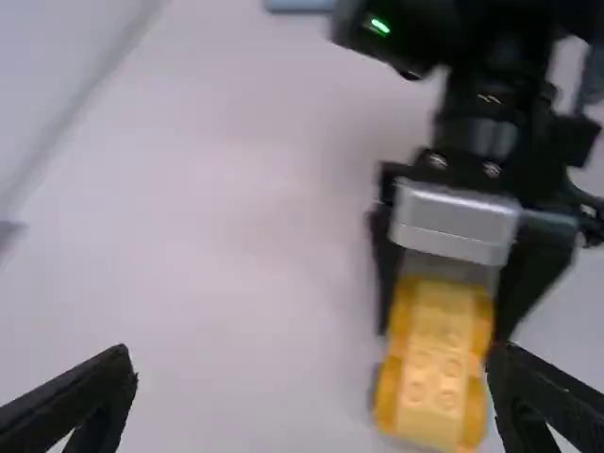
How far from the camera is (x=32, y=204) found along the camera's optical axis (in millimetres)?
382

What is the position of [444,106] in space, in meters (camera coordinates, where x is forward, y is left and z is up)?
(0.206, -0.075, 0.070)

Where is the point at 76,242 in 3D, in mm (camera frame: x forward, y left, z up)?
(343, 219, -11)

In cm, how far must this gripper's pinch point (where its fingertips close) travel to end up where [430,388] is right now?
13.0

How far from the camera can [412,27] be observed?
17.8 cm

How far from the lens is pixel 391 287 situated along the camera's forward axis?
0.723 ft

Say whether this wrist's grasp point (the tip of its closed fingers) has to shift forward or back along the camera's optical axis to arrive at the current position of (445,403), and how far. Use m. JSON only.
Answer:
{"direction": "forward", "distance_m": 0.097}

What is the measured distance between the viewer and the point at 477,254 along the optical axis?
16.1 cm

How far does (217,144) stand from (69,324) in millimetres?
206

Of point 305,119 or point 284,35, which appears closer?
point 305,119

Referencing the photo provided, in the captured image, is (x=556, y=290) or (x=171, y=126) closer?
(x=556, y=290)

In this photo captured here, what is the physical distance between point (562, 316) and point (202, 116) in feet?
1.20

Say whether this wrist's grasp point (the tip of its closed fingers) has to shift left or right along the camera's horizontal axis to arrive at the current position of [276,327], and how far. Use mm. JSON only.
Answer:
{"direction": "left", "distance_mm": 24}

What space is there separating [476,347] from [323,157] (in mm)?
202

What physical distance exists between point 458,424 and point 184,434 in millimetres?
173

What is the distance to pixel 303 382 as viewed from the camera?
245 mm

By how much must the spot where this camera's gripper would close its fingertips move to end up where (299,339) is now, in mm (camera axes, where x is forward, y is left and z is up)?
(165, 8, -42)

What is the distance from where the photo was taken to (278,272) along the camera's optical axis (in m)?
0.29

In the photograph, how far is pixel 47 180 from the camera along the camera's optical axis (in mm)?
396

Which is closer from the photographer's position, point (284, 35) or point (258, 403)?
point (258, 403)

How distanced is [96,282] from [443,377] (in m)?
0.28

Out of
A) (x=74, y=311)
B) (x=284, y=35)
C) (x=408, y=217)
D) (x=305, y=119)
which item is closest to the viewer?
(x=408, y=217)

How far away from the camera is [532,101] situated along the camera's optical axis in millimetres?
185

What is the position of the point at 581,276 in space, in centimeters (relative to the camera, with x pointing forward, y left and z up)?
(24.4, -18.2, -3.1)

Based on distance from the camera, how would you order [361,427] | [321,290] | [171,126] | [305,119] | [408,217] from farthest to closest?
[171,126] > [305,119] > [321,290] > [361,427] > [408,217]

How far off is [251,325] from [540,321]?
0.20 m

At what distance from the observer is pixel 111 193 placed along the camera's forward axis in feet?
1.20
